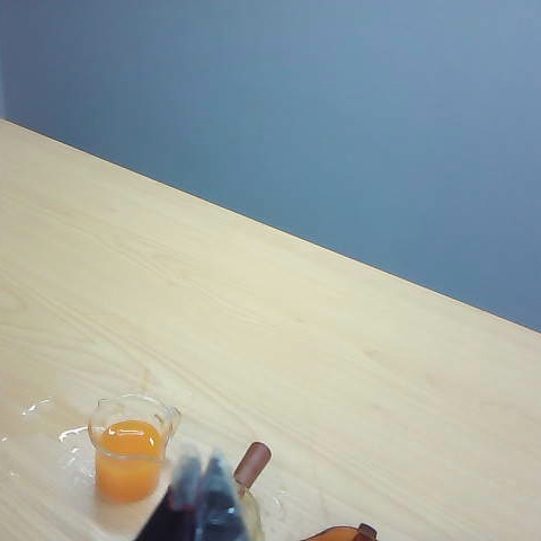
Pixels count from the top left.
Q1. Can I get the width of the orange cup? Answer in centimeters.
A1. 6.4 centimetres

Q2. distance camera the orange cup
Answer in centimeters.
A2. 38.2 centimetres

